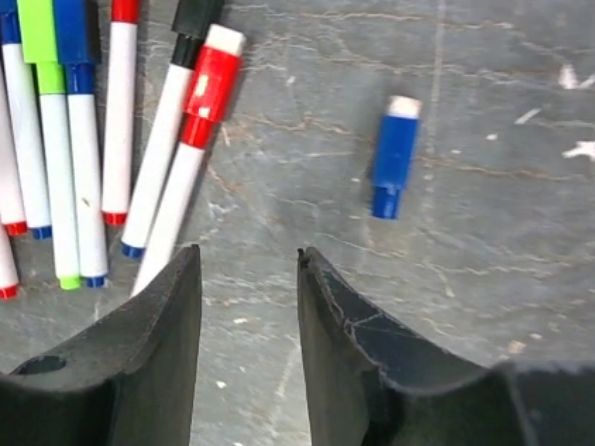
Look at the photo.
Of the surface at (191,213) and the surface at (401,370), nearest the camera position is the surface at (401,370).
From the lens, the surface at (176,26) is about 17.8 cm away.
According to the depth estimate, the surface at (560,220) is 19.6 cm from the camera.
